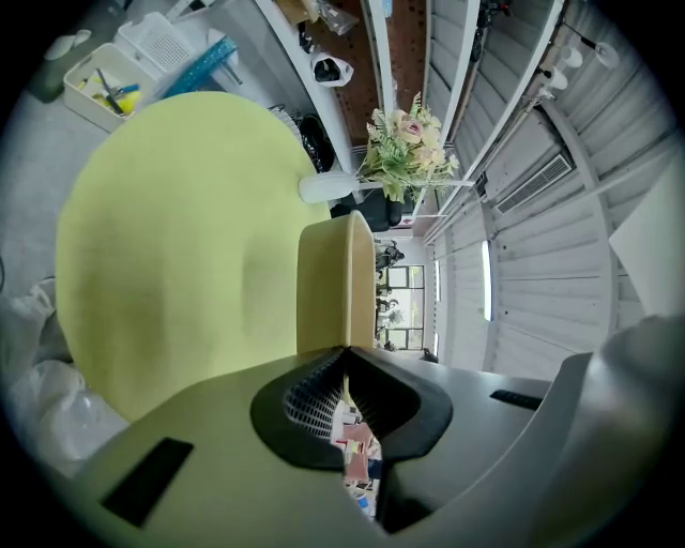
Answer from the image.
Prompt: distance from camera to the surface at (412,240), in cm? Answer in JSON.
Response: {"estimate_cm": 524.6}

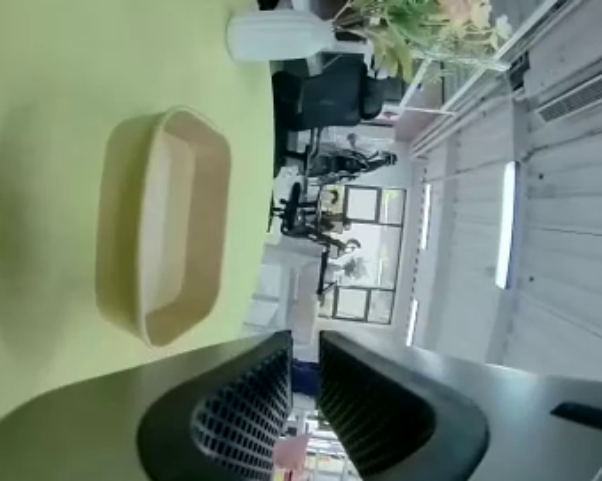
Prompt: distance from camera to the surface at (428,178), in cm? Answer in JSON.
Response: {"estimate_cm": 449.8}

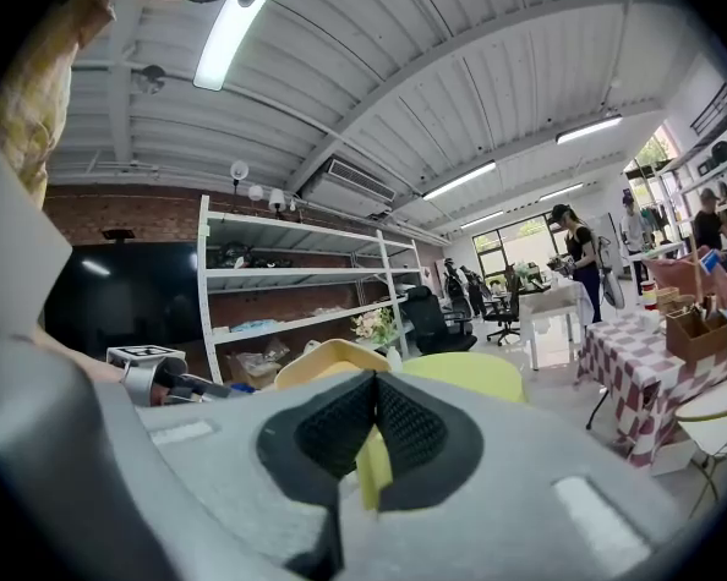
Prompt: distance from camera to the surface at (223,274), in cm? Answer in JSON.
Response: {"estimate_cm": 115.4}

